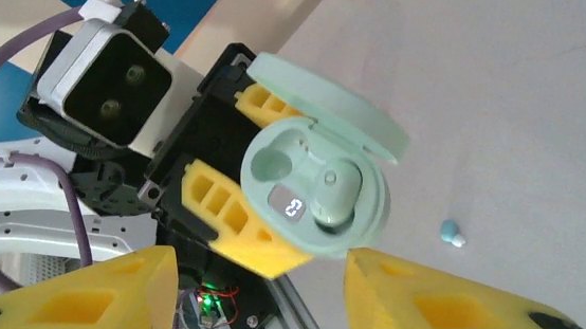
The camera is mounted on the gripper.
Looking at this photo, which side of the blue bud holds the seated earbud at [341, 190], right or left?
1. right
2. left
2. left
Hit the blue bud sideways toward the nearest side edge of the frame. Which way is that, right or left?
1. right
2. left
1. right
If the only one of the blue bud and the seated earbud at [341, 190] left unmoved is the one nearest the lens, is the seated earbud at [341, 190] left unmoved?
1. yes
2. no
1. yes
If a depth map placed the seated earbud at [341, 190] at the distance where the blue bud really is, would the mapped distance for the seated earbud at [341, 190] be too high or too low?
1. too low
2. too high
2. too high
